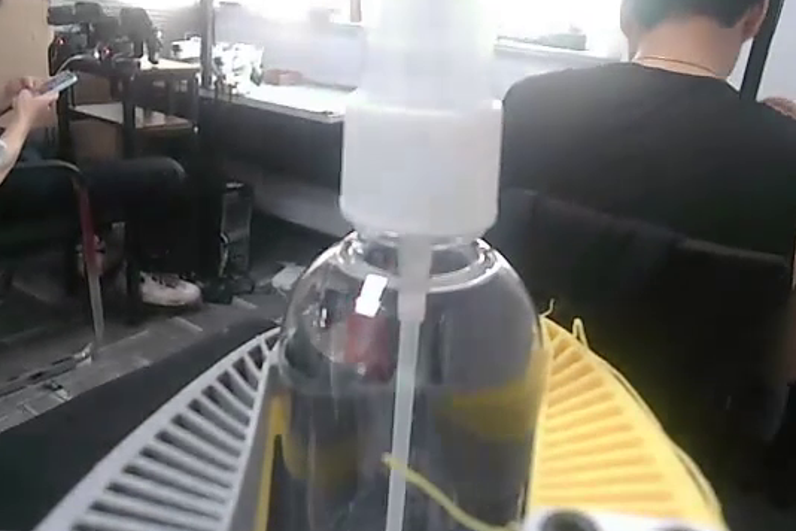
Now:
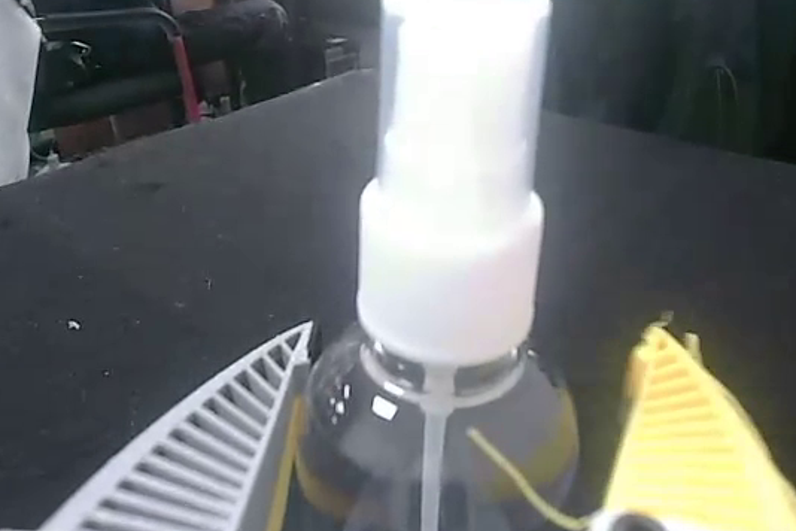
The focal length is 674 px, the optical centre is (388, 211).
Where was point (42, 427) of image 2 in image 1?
out of view
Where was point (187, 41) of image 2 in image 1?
[91, 191]
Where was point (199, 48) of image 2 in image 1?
[102, 197]
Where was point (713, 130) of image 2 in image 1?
hidden
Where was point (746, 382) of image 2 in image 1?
out of view
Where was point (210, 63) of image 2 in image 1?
[112, 211]
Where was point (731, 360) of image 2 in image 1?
out of view
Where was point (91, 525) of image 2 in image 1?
on the gripper
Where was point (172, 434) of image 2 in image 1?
on the gripper
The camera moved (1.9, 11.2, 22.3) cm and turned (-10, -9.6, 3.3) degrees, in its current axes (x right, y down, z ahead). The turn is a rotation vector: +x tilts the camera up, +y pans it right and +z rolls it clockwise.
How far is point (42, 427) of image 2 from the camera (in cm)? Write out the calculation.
Same point in image 1: out of view, so can't triangulate
Depth: about 22.7 cm
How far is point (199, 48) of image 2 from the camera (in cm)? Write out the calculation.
Same point in image 1: (102, 197)
Lens distortion: small
Without the rotation = (102, 197) rotated by (10, 9.6, -3.3) degrees = (221, 94)
Parallax in y = 94 - 48 = 46 px
Pixels from centre = 94 - 211 = -117 px
Depth = (focal length * move down - pixels from centre * move ahead) / parallax = (674 * 11.2 - (-117) * 22.3) / 46 = (7548.8 - (-2609.1)) / 46 = 10157.9 / 46 = 220.8 cm
